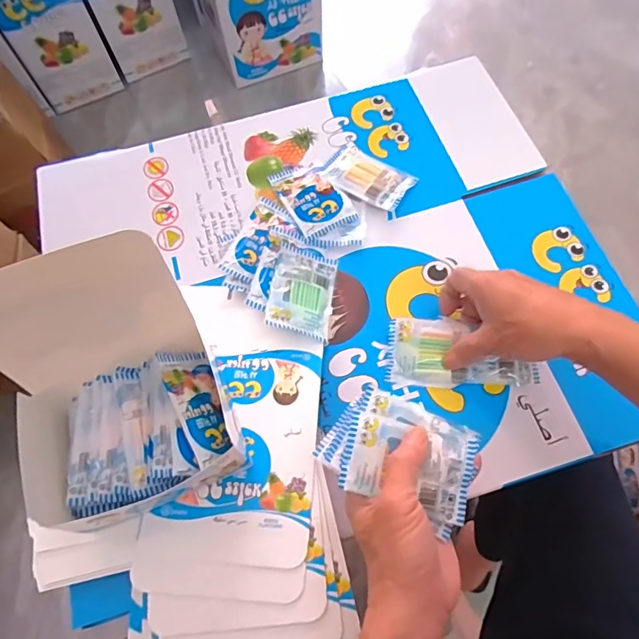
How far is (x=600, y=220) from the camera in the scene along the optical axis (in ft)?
4.297

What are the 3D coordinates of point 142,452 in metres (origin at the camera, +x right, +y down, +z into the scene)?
(-0.140, 0.105, 0.379)

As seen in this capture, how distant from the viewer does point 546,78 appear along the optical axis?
4.767 ft

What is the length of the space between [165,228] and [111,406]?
0.761ft

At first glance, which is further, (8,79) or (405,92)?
(8,79)

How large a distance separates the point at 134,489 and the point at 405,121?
1.652 feet

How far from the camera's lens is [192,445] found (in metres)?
0.362

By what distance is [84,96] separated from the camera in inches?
54.22

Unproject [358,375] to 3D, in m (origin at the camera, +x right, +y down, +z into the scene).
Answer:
(0.039, 0.055, 0.471)

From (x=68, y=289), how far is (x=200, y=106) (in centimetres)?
145.3

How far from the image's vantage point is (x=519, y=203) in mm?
537

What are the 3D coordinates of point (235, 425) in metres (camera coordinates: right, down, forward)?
(-0.075, 0.095, 0.426)

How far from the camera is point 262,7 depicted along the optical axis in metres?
1.263

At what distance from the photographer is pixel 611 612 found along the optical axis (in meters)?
0.456

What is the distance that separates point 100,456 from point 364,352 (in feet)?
0.828

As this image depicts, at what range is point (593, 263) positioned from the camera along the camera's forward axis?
504mm

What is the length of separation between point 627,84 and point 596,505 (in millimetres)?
1372

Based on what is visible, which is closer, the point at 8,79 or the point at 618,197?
the point at 8,79

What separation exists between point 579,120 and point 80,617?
158.7cm

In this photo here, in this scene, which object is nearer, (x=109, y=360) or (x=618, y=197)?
(x=109, y=360)

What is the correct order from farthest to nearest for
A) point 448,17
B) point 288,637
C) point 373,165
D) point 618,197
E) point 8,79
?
point 448,17 > point 618,197 > point 8,79 > point 373,165 > point 288,637

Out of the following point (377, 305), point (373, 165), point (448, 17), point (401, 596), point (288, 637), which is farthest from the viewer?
point (448, 17)

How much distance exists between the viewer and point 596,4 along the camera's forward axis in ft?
4.883
